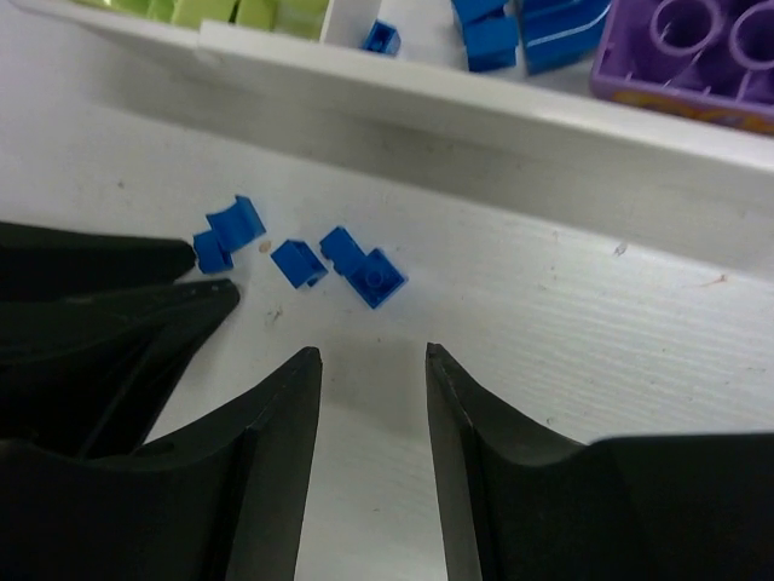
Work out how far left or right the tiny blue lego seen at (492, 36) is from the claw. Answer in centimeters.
Right: 3.7 centimeters
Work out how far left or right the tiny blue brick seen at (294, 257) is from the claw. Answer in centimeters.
Left: 2.8 centimeters
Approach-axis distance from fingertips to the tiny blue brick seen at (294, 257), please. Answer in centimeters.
3.8 centimeters
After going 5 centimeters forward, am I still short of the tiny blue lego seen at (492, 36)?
Yep
